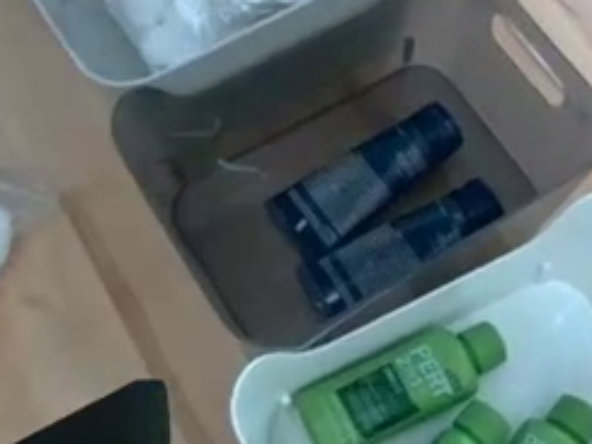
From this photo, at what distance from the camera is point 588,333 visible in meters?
0.38

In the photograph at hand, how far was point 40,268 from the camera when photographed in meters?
0.41

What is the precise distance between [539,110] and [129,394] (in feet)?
1.09

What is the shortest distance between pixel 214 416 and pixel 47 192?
0.15m

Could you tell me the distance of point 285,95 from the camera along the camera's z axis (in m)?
0.43

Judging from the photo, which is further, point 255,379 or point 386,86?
point 386,86

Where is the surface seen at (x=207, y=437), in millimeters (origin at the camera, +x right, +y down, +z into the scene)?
(-41, 102, 373)

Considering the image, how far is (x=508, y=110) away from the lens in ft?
1.36

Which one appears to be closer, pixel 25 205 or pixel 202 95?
pixel 202 95

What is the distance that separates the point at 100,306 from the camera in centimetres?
40.4

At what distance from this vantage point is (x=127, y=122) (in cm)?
36.6

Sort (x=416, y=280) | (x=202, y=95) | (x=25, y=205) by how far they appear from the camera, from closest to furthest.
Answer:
(x=416, y=280)
(x=202, y=95)
(x=25, y=205)

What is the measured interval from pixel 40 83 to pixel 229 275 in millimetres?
158

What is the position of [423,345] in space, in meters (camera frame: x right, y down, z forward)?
(0.059, 0.057, 0.357)

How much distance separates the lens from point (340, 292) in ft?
1.28

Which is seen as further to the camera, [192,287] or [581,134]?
[192,287]

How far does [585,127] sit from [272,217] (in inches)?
6.40

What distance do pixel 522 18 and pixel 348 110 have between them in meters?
0.11

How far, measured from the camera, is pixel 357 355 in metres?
0.35

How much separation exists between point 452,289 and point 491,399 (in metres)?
0.07

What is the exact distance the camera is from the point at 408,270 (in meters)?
0.38

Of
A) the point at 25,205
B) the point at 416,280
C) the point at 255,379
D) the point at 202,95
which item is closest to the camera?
the point at 255,379

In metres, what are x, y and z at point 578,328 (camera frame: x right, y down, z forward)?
(0.142, 0.054, 0.385)
